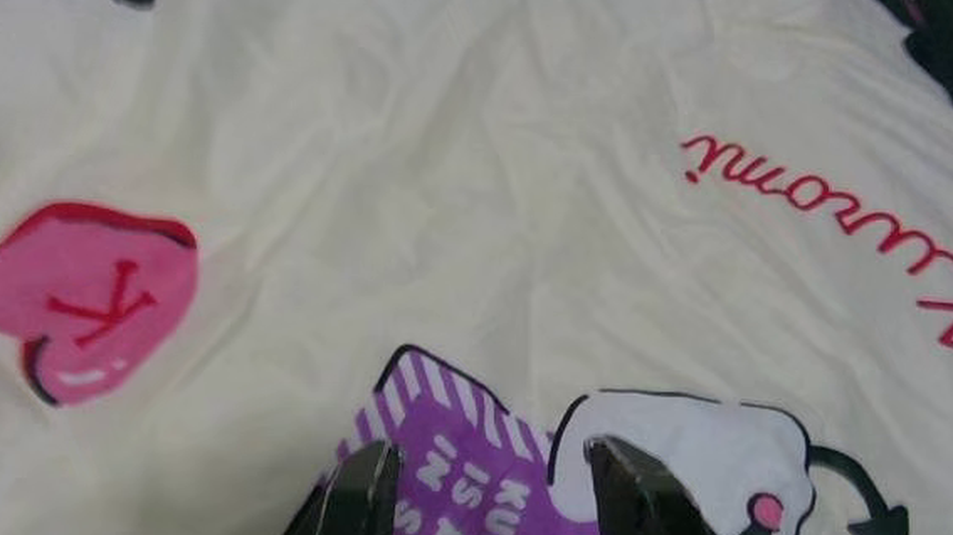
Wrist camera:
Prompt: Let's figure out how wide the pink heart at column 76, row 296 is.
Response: 5.2 cm.

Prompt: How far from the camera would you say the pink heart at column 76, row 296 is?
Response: 17.0 cm.

